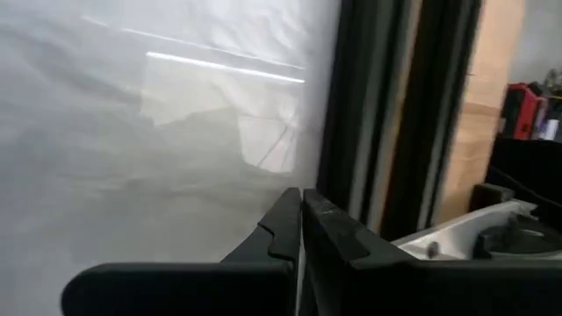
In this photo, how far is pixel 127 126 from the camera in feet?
0.245

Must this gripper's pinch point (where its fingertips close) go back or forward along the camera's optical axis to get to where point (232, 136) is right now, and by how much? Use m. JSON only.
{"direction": "back", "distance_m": 0.018}

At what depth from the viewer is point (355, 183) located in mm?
109

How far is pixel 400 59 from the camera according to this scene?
0.109 m

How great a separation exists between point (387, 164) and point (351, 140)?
23 millimetres

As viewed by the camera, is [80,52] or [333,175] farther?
[333,175]

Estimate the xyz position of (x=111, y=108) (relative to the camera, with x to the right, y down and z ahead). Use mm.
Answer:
(-42, -12, 72)

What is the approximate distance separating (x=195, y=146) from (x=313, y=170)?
1.92 inches

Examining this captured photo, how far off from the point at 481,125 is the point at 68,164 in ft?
0.810

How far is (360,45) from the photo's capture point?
103 millimetres

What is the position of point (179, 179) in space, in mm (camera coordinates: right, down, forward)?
(-30, 7, 85)

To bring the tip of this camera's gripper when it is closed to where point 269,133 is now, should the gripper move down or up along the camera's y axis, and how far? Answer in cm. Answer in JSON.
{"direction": "up", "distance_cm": 2.6}

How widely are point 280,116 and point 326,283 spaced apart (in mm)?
55

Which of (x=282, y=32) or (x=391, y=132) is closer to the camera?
(x=282, y=32)

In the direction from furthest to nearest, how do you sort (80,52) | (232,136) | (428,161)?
(428,161)
(232,136)
(80,52)

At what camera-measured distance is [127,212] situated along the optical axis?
0.259ft

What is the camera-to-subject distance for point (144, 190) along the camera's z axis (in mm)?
80

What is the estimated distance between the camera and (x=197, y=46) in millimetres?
80

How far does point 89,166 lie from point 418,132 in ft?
0.435

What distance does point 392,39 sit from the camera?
0.347 feet

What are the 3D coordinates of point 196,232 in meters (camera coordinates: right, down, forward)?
(-0.027, 0.025, 0.092)

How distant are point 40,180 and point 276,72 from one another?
71 mm

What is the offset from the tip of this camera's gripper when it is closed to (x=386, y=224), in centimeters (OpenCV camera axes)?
(4.1, 1.4, 2.7)

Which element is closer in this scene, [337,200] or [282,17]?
[282,17]

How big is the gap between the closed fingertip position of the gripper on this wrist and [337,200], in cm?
1.3

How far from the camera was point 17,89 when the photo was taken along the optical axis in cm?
6.1

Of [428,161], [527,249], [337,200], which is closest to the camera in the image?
[337,200]
